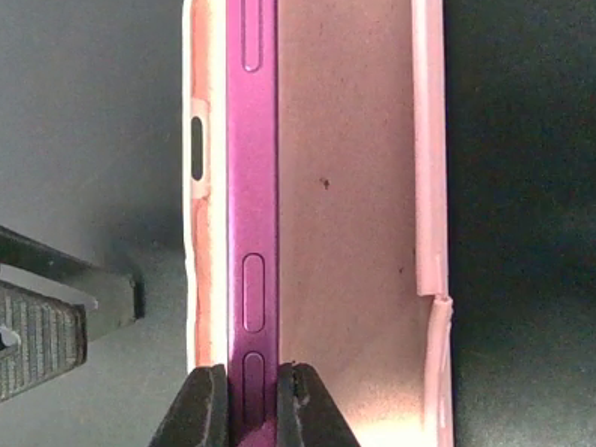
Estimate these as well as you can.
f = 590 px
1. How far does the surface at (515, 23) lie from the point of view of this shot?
12.6 centimeters
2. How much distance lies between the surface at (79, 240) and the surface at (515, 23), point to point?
17.6 centimeters
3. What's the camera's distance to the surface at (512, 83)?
12.7 centimeters
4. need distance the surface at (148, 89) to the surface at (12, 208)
11.2 centimeters
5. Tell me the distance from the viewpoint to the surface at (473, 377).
13.5 centimeters
